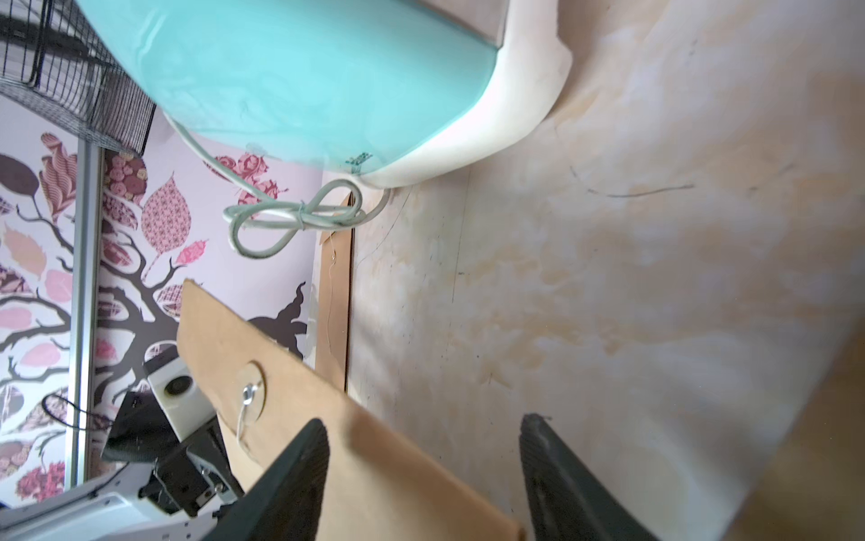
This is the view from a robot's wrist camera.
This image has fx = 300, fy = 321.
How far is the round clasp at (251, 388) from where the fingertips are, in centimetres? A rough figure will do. Distance is 11 cm.
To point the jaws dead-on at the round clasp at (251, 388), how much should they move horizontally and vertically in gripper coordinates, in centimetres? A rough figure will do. It's 9 cm left and 4 cm down.
